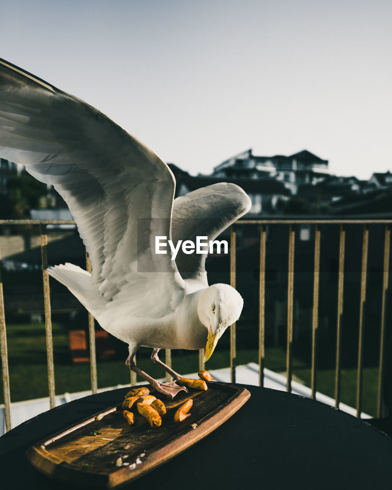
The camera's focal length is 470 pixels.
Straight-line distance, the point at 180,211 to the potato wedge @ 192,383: 0.391 meters.
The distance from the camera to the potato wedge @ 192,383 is 0.877 meters.
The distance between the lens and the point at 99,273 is 0.928 meters.
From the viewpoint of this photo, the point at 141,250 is 0.892 meters away.
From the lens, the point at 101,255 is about 0.914 meters away.
